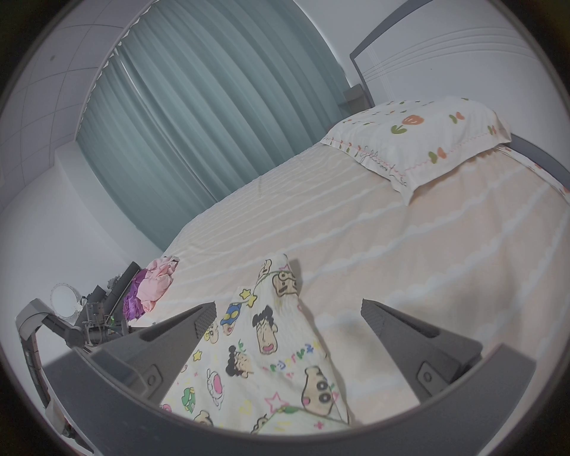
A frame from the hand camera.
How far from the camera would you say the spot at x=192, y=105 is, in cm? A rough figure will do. 102 cm
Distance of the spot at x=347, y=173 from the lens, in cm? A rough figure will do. 40 cm
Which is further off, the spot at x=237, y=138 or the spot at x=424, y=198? the spot at x=237, y=138
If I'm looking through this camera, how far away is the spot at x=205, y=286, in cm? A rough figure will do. 36 cm
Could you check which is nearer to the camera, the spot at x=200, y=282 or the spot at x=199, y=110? the spot at x=200, y=282
